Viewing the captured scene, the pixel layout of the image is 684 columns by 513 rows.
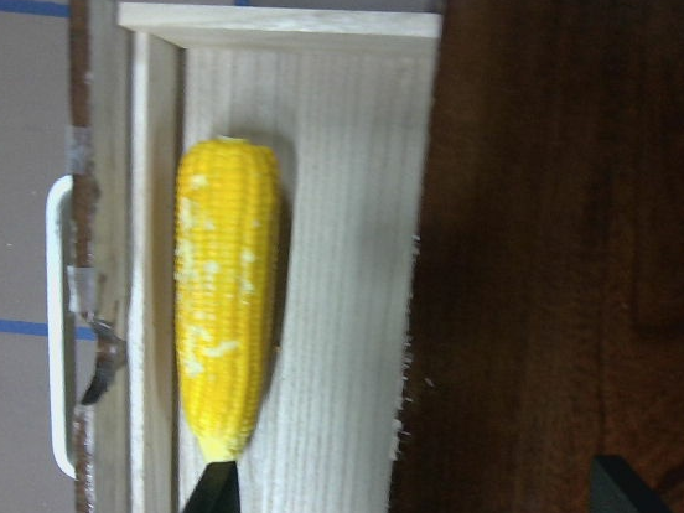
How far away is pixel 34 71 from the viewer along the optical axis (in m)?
0.432

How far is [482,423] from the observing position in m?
0.235

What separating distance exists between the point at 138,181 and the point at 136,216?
0.056 feet

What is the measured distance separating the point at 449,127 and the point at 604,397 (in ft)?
0.419

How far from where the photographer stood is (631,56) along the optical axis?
0.702ft

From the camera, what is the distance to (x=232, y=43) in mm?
293

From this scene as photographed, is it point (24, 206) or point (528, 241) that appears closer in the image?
point (528, 241)

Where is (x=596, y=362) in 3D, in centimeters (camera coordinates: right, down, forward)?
(10.4, 4.3, 23.1)

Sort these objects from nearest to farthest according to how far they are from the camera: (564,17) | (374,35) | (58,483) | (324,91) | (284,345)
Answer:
(564,17), (374,35), (324,91), (284,345), (58,483)

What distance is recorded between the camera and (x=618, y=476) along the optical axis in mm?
128

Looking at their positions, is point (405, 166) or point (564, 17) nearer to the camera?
point (564, 17)

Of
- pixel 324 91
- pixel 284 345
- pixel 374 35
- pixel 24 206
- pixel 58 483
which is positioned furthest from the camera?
pixel 58 483

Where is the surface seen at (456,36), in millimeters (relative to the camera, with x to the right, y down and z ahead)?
(43, -82, 214)

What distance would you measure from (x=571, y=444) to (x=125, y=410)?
0.217 meters

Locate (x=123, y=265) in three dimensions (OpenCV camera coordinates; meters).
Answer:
(-0.106, 0.005, 0.285)

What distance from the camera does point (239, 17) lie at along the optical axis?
10.19 inches

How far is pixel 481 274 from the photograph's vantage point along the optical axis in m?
0.226

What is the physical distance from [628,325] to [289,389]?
186 millimetres

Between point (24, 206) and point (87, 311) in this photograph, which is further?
point (24, 206)

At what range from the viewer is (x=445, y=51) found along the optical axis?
215 mm

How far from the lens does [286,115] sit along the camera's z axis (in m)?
0.311

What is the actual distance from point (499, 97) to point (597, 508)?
0.478 ft

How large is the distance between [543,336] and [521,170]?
67mm
